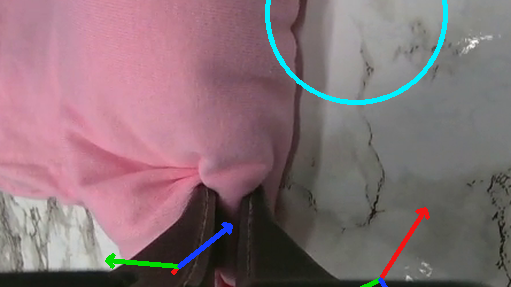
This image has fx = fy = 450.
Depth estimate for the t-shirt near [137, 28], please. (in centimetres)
Its depth is about 12.1 centimeters.
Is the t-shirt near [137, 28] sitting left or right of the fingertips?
I'm going with left.
